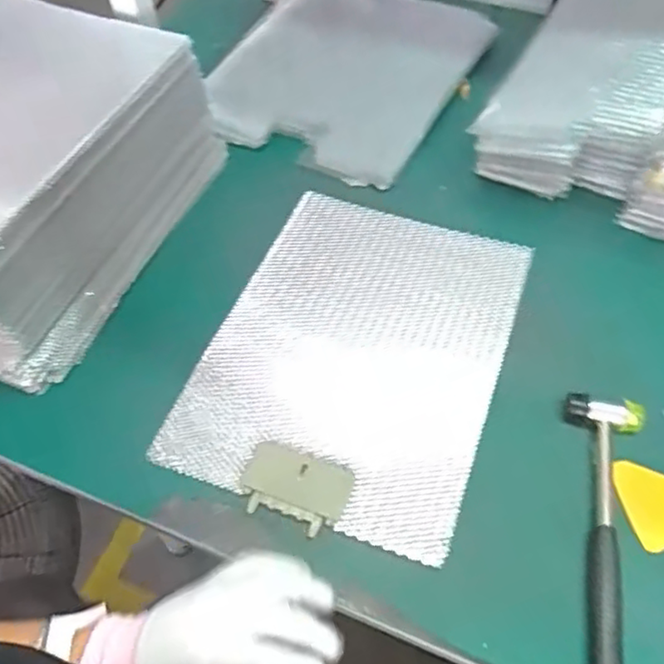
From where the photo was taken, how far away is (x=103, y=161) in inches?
22.35

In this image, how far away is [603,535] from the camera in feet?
1.54

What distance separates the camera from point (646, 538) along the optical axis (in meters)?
0.48

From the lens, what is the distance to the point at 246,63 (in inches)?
32.34

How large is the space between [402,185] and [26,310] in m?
0.39

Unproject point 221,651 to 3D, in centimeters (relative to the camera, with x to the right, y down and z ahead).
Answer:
(-6.4, 18.6, 38.2)

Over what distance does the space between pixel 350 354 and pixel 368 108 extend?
31.0cm

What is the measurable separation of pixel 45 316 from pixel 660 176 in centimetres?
48.2

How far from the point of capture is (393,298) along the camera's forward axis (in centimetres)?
61.8

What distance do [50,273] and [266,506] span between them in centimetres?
26.4

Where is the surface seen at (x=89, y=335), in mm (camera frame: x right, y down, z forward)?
(-224, 3, 607)

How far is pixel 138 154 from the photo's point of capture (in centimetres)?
61.9

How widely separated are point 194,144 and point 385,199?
217 mm

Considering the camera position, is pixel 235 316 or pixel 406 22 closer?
pixel 235 316

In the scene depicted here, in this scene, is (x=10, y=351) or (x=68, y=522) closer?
(x=10, y=351)

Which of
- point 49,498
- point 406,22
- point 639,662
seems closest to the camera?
point 639,662

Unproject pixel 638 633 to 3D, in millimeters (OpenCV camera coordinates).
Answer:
(232, 228, 485)

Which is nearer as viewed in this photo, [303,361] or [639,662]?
[639,662]

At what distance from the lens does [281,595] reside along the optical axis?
0.41 metres

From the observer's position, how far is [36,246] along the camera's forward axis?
20.58 inches

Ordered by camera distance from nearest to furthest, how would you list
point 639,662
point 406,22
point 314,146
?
point 639,662
point 314,146
point 406,22

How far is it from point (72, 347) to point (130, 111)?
8.61 inches

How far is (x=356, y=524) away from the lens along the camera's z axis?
0.50 meters
